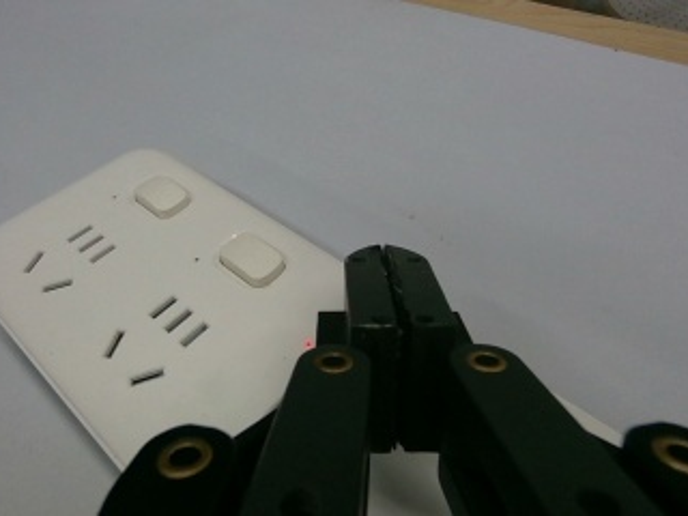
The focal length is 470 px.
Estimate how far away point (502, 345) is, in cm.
13.9
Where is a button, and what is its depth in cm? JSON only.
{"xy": [252, 259], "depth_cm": 12.5}
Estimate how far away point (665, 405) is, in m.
0.12
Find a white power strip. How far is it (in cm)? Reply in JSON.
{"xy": [155, 293], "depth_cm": 12.1}
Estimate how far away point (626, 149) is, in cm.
19.8
